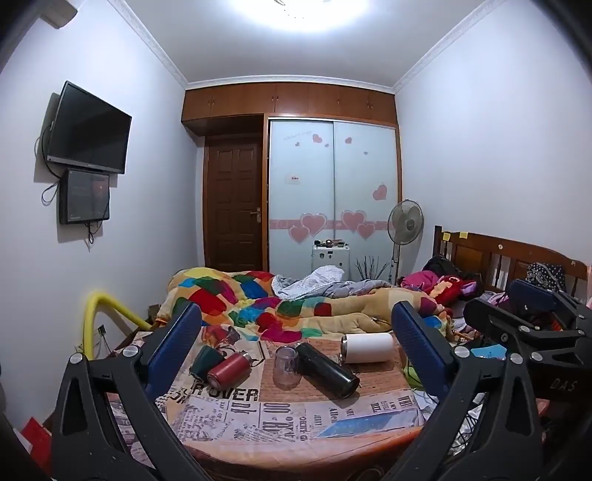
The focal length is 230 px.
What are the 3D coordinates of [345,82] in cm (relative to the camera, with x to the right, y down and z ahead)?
(56.3, -182.5, 216.6)

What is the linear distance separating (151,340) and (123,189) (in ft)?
5.888

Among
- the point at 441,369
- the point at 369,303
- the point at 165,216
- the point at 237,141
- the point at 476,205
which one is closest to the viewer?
the point at 441,369

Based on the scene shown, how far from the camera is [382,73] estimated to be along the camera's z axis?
74.99 inches

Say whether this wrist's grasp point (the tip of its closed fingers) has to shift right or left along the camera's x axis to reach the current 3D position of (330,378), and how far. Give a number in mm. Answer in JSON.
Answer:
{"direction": "right", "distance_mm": 76}

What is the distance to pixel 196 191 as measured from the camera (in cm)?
289.6

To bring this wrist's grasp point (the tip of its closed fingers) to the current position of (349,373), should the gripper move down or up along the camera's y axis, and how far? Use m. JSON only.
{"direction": "down", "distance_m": 0.269}

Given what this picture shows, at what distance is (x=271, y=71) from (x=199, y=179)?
5.634ft

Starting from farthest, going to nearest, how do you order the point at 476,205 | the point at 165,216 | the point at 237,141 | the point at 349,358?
the point at 237,141
the point at 165,216
the point at 476,205
the point at 349,358

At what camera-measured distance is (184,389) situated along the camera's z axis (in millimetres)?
421

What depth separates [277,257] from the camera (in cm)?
245.3

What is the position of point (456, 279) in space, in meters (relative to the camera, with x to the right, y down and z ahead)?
(0.927, 0.240, 1.079)

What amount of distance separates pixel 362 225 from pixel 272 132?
1.429 meters

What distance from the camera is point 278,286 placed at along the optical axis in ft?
4.288

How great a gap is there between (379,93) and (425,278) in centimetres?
221.3

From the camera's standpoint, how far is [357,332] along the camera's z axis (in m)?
0.836

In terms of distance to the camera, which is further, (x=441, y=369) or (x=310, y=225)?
(x=310, y=225)

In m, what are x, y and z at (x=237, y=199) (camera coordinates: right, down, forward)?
(-0.803, -0.526, 2.957)

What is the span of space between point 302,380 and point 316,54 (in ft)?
8.107

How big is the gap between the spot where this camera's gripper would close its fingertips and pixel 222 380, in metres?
0.455

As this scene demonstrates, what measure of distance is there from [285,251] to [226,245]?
3.358ft

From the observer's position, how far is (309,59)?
1.765 metres

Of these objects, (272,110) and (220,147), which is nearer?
(272,110)

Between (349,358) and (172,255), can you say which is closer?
(349,358)

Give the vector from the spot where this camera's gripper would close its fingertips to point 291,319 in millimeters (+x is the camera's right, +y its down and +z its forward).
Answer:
(-26, 333, 864)

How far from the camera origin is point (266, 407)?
396mm

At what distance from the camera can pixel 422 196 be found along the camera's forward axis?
6.493ft
